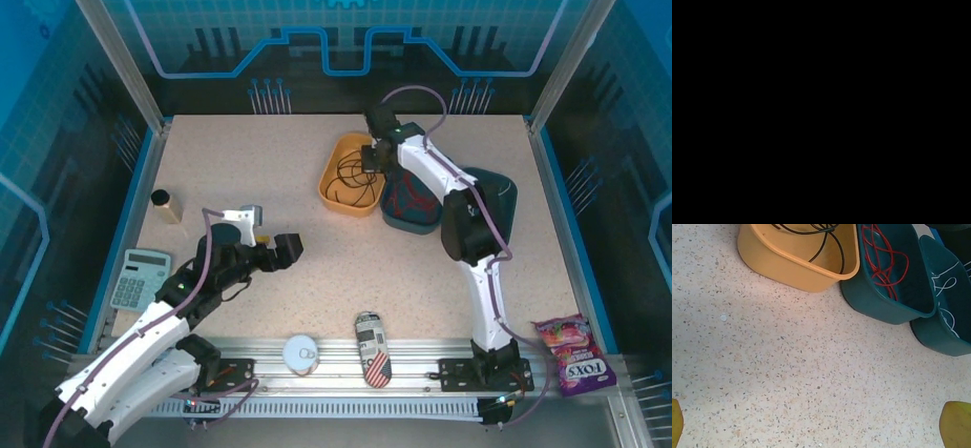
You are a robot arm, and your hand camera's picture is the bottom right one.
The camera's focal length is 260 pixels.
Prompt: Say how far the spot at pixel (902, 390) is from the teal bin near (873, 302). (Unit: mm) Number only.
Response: 142

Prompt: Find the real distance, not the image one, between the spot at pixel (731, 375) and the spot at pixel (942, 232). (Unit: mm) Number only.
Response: 798

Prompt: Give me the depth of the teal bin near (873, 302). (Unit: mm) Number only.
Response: 376

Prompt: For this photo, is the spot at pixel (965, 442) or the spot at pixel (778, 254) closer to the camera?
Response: spot at pixel (965, 442)

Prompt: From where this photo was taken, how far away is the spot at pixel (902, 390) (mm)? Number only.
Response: 406

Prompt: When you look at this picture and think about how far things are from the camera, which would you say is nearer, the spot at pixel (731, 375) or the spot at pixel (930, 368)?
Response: spot at pixel (731, 375)

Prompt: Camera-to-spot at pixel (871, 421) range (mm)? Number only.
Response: 346

